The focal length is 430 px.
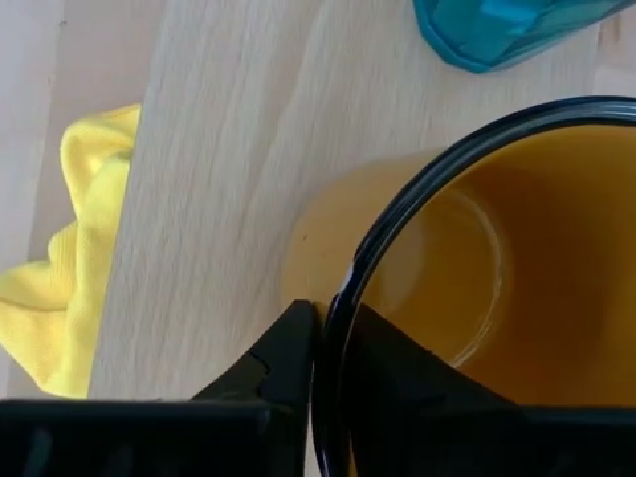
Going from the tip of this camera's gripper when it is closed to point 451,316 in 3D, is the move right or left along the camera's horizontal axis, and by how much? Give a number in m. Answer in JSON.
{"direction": "right", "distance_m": 0.052}

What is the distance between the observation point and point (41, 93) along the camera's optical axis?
0.298 metres

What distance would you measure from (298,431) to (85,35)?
35.1 centimetres

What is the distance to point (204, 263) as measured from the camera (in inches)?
7.11

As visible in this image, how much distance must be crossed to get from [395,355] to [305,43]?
16.2 centimetres

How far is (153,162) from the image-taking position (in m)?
0.178

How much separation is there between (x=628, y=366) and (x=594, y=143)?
72mm

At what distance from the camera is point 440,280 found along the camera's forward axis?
0.177 m

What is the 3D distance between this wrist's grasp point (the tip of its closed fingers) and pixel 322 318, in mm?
21

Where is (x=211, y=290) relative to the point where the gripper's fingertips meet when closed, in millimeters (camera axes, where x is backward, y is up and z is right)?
(-71, -2, -48)

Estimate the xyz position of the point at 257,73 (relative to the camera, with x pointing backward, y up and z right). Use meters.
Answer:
(-0.188, 0.073, -0.027)

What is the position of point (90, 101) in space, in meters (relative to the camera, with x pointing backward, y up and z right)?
(-0.305, 0.102, -0.168)

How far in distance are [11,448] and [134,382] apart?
154 mm

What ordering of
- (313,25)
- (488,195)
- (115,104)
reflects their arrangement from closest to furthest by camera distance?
(488,195) < (313,25) < (115,104)

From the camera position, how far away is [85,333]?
0.261 meters

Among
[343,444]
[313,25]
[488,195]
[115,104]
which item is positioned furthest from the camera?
[115,104]

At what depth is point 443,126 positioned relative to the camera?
8.11 inches

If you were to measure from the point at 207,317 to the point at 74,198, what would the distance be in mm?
178

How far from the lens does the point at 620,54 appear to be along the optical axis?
402mm

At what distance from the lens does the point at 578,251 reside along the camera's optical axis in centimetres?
14.7

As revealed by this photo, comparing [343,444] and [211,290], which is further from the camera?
[211,290]

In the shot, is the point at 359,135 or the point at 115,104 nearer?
the point at 359,135

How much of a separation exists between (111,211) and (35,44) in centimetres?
14.3

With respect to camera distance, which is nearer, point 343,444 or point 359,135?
point 343,444

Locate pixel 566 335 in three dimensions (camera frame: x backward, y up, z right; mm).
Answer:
(-152, -33, 84)

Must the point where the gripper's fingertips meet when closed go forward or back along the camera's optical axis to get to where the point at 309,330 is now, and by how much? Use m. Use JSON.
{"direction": "back", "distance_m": 0.027}

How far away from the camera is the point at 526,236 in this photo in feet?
0.532
